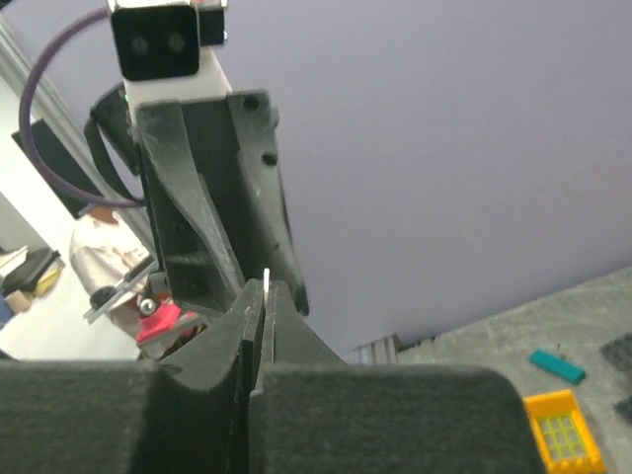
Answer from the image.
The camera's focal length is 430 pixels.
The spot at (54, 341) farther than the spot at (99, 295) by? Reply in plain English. The gap is 1580 millimeters.
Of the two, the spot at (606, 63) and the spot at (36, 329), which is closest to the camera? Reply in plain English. The nearer one is the spot at (606, 63).
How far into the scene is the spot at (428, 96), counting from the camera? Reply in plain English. 691 millimeters or so.
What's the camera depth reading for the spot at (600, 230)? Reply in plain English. The depth is 783 millimeters.
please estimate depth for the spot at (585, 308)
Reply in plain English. Around 751 millimeters.
